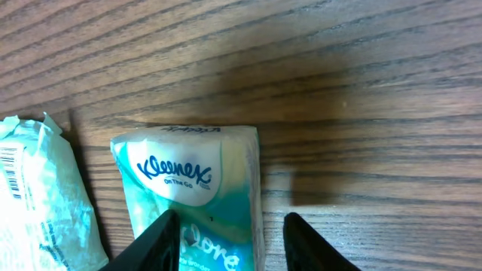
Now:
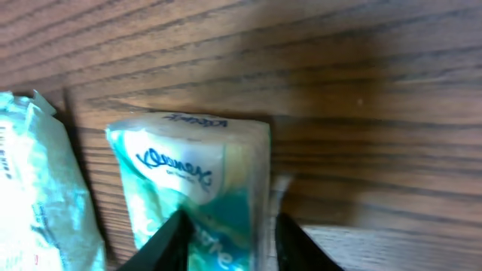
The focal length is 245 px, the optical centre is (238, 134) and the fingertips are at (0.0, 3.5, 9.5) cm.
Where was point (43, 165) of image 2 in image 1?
[53, 183]
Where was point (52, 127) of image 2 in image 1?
[60, 146]
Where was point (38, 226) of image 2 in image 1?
[46, 245]
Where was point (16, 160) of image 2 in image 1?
[26, 180]
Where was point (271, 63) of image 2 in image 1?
[266, 76]
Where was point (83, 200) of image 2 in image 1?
[88, 217]
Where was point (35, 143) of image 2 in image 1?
[46, 162]
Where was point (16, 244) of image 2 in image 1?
[19, 266]
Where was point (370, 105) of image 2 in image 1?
[353, 107]
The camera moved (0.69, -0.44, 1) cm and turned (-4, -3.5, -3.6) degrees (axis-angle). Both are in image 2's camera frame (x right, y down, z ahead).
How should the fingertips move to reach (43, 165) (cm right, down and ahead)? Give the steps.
Match in image 1: (53, 183)
Lens distortion: small
With the camera's turn undone = (53, 183) rotated by (4, 3.5, 3.6) degrees = (75, 153)
Disparity in x = 75 - 43 = 32 px
Pixels from centre = 75 - 238 = -163 px
Depth = (focal length * move right - pixels from centre * move ahead) / disparity = (245 * 0.69 - (-163) * 1) / 32 = (169.05 - (-163)) / 32 = 332.05 / 32 = 10.4 cm
Right of the camera = (x - centre x) * depth / focal length = (43 - 238) * 10.4 / 245 = -8.3 cm
Down from the camera = (y - centre y) * depth / focal length = (165 - 134) * 10.4 / 245 = 1.3 cm
From the fingertips = (right, down, depth) - fingertips = (-8.3, 1.3, 10.4) - (0.0, 3.5, 9.5) = (-8.3, -2.2, 0.9) cm
If I closed now, would that point be between the fingertips? no
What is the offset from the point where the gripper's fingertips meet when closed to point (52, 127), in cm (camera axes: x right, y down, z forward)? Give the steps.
Match in image 1: (60, 146)
Lens distortion: small
With the camera's turn undone = (60, 146) rotated by (4, 3.5, 3.6) degrees = (82, 118)
Disparity in x = 82 - 52 = 30 px
Pixels from centre = 82 - 238 = -156 px
Depth = (focal length * move right - pixels from centre * move ahead) / disparity = (245 * 0.69 - (-156) * 1) / 30 = (169.05 - (-156)) / 30 = 325.05 / 30 = 10.8 cm
Right of the camera = (x - centre x) * depth / focal length = (52 - 238) * 10.8 / 245 = -8.2 cm
Down from the camera = (y - centre y) * depth / focal length = (127 - 134) * 10.8 / 245 = -0.3 cm
From the fingertips = (right, down, depth) - fingertips = (-8.2, -0.3, 10.8) - (0.0, 3.5, 9.5) = (-8.2, -3.8, 1.3) cm
If I closed now, would that point be between the fingertips? no
